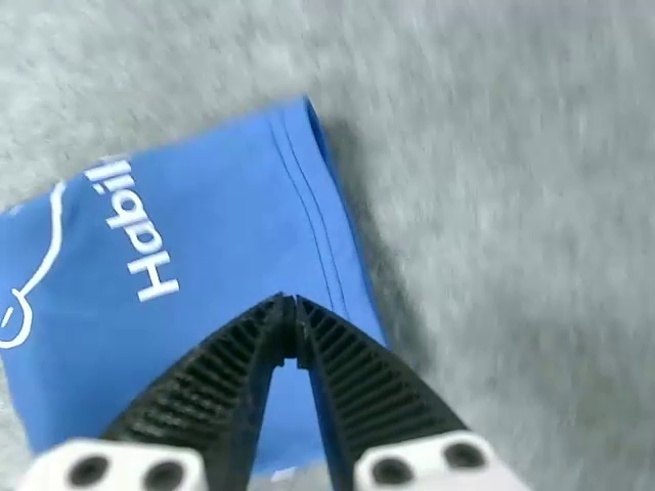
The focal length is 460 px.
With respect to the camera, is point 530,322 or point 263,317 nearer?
point 263,317

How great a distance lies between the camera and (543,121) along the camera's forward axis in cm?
19.4

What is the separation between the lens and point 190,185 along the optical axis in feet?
0.67

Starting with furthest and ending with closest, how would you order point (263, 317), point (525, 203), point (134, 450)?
point (525, 203)
point (263, 317)
point (134, 450)

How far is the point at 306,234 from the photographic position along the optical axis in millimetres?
204

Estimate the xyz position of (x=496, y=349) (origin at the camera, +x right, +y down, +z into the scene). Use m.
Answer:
(0.080, 0.050, 0.213)

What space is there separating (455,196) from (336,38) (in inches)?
3.39

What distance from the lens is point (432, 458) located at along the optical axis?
75 millimetres

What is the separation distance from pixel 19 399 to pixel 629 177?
284 mm

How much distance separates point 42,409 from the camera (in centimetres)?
21.2

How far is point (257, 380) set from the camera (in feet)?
0.34

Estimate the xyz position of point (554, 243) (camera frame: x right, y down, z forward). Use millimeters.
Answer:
(100, 2, 202)

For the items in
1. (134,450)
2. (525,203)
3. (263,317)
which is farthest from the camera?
(525,203)

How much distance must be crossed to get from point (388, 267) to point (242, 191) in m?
0.07

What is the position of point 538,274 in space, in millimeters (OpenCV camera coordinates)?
(95, 16, 205)

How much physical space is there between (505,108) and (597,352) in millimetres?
114

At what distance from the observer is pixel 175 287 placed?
21.0 centimetres

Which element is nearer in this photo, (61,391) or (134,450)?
(134,450)

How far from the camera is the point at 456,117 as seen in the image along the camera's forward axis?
0.654ft

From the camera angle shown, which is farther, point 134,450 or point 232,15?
point 232,15

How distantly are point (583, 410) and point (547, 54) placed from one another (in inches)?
6.17

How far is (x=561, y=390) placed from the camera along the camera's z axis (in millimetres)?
212

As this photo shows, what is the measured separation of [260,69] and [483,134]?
4.01 inches
